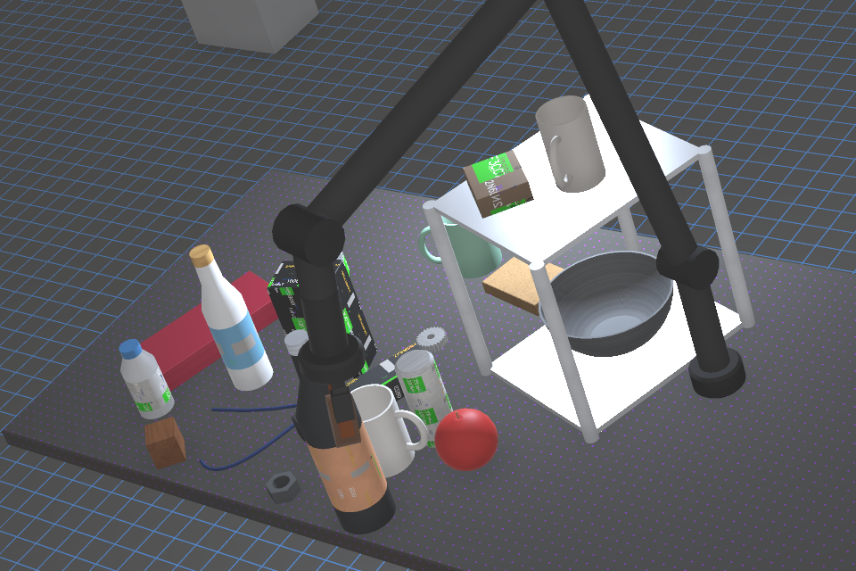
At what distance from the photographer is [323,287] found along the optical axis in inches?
93.84

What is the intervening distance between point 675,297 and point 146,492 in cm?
163.6

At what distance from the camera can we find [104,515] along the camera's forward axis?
4368 mm

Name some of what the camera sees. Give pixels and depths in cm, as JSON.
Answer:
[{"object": "mug", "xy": [571, 144], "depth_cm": 279.2}]

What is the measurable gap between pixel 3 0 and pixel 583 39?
13.467 ft

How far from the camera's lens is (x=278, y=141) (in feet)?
17.425

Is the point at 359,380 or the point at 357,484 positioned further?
the point at 359,380

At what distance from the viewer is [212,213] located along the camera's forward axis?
16.857 ft

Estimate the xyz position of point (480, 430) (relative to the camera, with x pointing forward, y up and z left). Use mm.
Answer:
(2875, -186, -67)

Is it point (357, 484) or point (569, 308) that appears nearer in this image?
point (357, 484)

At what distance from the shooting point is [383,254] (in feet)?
11.058

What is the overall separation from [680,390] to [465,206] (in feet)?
1.224

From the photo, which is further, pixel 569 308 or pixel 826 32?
pixel 826 32

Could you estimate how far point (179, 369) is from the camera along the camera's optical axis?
324.2 cm

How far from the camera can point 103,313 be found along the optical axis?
493.6cm

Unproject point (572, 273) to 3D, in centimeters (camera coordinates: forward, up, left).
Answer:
(307.3, 1.7, -19.8)

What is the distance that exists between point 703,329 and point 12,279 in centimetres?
266.2

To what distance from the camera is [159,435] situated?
309.2 cm
